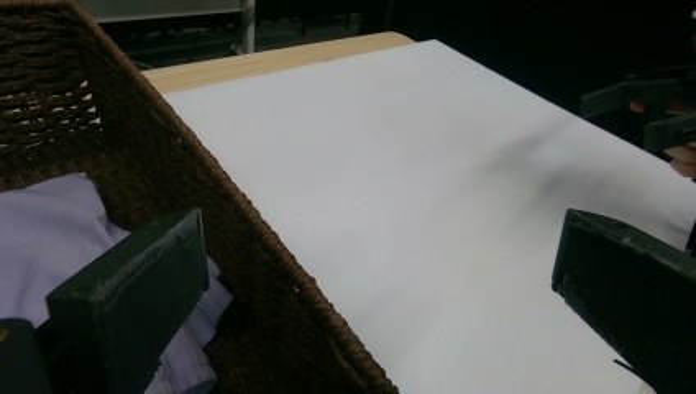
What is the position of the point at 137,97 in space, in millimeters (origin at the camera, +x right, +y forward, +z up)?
(-127, 213, 60)

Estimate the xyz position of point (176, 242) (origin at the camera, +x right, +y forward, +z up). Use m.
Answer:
(-0.036, 0.076, -0.010)

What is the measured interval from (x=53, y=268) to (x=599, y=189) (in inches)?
21.46

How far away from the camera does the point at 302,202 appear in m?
0.329

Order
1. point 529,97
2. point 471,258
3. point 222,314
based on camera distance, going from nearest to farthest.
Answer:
point 222,314 < point 471,258 < point 529,97

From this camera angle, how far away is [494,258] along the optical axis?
0.328 metres

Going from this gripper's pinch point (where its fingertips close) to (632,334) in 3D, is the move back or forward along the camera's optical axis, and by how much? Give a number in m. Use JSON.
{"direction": "back", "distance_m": 0.045}

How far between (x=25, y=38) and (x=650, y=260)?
0.367 m

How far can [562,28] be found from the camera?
116.4cm

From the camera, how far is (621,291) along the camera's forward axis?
7.1cm

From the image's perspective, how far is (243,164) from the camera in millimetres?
349

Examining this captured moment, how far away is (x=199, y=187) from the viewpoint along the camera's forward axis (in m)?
0.185

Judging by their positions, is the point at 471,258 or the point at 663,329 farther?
the point at 471,258

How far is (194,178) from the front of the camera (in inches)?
7.27

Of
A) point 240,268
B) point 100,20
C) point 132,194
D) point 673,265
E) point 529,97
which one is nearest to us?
point 673,265

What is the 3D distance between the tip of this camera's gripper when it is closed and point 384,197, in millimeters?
244

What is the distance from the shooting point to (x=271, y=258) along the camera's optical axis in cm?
14.2

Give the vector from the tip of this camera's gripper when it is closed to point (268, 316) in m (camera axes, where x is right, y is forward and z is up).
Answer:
(-0.049, 0.062, -0.051)

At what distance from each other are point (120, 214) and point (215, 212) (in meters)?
0.141

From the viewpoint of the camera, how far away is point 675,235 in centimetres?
41.0

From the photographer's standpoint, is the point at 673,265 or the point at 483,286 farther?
the point at 483,286

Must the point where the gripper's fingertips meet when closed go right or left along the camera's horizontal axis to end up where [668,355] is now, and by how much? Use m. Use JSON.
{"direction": "right", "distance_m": 0.047}

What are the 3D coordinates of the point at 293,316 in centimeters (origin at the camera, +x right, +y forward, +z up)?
(-2.3, 14.7, -4.9)

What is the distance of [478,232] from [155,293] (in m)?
0.326

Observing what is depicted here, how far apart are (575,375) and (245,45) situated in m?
1.961
